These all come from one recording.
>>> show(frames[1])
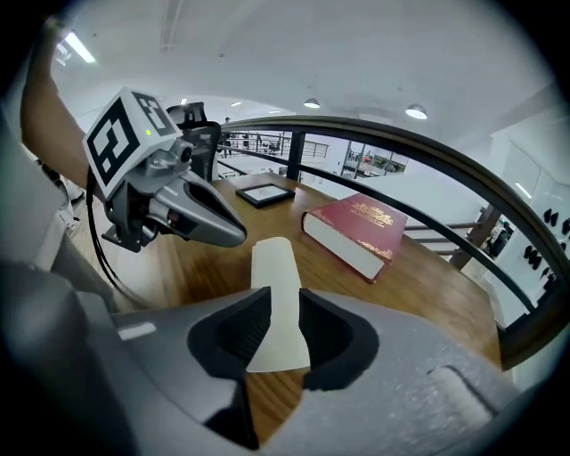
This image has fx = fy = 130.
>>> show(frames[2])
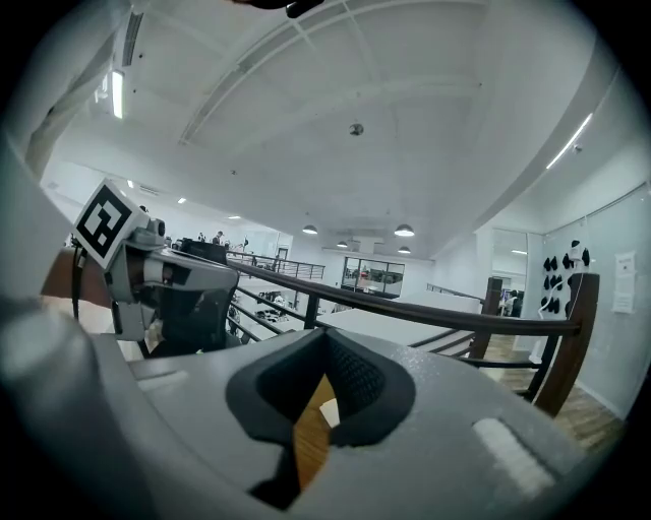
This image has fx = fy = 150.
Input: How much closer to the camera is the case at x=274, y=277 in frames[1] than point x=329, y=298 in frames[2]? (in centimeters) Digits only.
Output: 65.5
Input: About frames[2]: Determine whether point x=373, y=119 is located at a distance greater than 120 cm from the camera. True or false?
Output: True.
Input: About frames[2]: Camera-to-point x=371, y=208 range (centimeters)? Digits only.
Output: 448.3
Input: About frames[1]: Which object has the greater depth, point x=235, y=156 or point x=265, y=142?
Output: point x=265, y=142
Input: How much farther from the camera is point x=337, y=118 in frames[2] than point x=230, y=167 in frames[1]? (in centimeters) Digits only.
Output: 84.3
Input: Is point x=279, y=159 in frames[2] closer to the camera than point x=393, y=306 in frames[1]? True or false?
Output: False.
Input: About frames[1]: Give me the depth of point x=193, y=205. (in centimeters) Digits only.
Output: 11.3
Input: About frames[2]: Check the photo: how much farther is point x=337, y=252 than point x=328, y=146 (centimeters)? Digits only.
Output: 417.7
